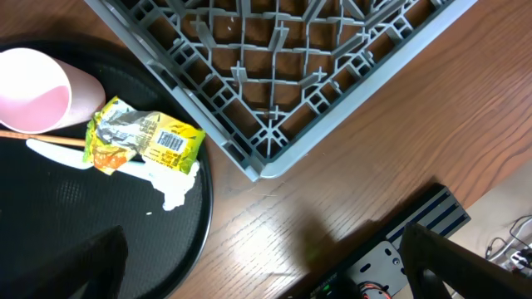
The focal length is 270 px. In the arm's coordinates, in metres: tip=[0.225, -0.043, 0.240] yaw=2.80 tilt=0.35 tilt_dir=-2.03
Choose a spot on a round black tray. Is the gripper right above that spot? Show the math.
Round black tray: at (63, 203)
Where the gripper would land: (256, 172)
Offset right in the image ≈ -0.242 m
Offset up in the image ≈ -0.055 m
Image right, in the arm's axes = (cos(yaw), sin(yaw)) = (cos(2.80), sin(2.80)) = (-0.942, 0.335)
Image up, in the arm's axes = (-sin(yaw), cos(yaw)) = (-0.335, -0.942)
Move = offset right · image right + offset up · image up = -0.242 · (-0.942, 0.335) + (-0.055) · (-0.335, -0.942) = (0.246, -0.029) m
Goal = tip + move = (0.225, -0.043) + (0.246, -0.029) = (0.471, -0.072) m
Length of the move = √(0.246² + (-0.029)²) = 0.248 m
Lined up (within 0.02 m)? 0.248 ≥ 0.02, so no
